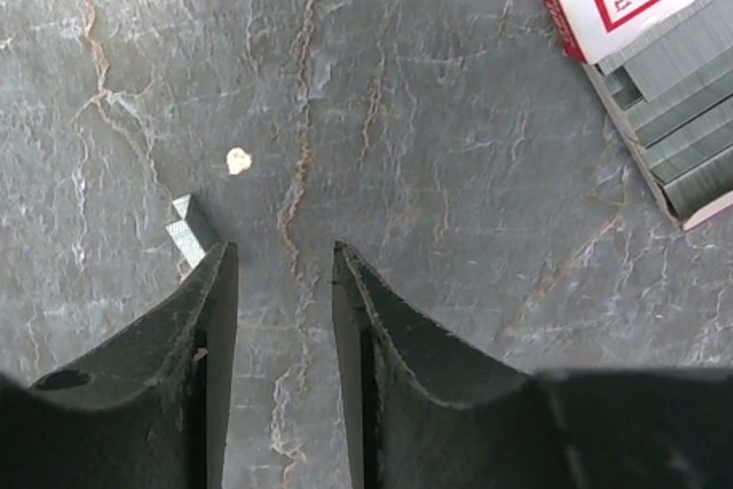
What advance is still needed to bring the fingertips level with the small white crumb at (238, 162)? Something like 24 mm.
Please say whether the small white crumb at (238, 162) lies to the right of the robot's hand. no
